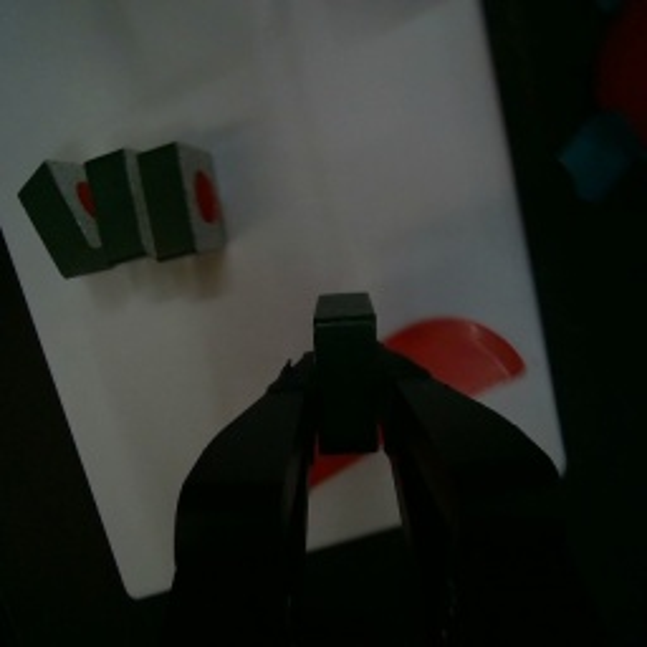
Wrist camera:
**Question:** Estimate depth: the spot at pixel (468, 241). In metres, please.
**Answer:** Approx. 0.198 meters

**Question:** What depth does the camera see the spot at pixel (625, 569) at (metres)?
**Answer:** Approx. 0.206 meters

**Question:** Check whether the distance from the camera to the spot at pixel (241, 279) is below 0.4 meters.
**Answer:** Yes

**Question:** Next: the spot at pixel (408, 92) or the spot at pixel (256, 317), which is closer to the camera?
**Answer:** The spot at pixel (408, 92)

